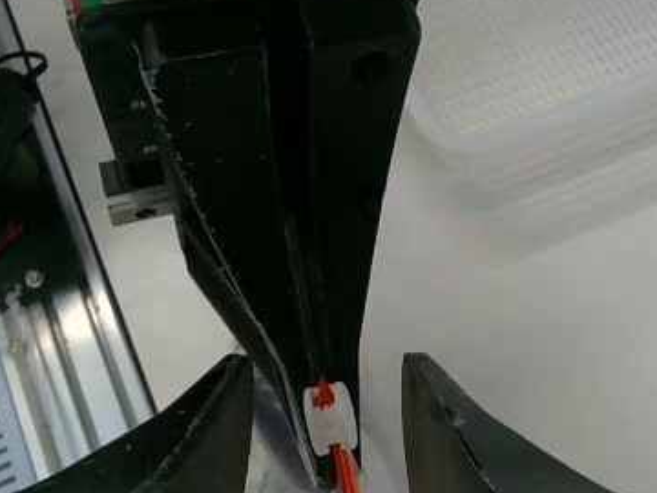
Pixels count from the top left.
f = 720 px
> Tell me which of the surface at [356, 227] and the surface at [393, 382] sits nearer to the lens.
The surface at [356, 227].
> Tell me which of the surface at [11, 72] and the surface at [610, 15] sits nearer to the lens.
The surface at [11, 72].
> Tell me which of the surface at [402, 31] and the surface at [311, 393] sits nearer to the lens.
The surface at [402, 31].
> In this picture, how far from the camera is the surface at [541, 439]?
20.0 in.
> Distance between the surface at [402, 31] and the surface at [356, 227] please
1.9 in.
